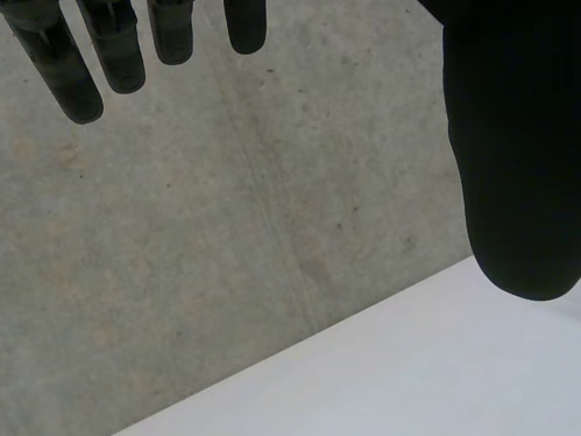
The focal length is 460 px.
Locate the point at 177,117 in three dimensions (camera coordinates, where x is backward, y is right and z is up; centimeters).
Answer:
(-67.3, -16.8, 15.0)

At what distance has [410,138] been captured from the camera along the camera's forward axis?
2.630 feet

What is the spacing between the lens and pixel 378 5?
0.764m

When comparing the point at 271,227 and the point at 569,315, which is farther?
the point at 271,227

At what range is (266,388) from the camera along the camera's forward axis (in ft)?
2.138

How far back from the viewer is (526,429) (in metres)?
0.440

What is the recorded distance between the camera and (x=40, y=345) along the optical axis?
0.632m

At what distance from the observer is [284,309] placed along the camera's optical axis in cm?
75.0

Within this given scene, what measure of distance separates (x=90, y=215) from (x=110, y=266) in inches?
3.16

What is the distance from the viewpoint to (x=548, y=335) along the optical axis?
1.855ft

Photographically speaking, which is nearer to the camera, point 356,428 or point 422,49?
point 356,428

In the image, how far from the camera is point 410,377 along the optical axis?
1.859 feet

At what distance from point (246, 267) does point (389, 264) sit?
0.256m

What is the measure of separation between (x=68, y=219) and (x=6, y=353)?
209 millimetres

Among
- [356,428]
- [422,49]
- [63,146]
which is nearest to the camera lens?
[356,428]

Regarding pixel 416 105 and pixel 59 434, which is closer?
pixel 59 434

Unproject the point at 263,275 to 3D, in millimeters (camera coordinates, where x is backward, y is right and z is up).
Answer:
(-735, -44, -93)

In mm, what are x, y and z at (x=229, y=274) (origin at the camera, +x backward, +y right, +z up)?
(-716, -96, -89)

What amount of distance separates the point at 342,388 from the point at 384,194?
0.344 meters

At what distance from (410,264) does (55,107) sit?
0.622 m

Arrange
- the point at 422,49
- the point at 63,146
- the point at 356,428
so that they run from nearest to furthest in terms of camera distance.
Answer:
the point at 356,428 → the point at 63,146 → the point at 422,49

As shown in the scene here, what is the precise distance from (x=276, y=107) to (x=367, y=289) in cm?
34.3

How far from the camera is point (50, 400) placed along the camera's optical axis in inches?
25.26
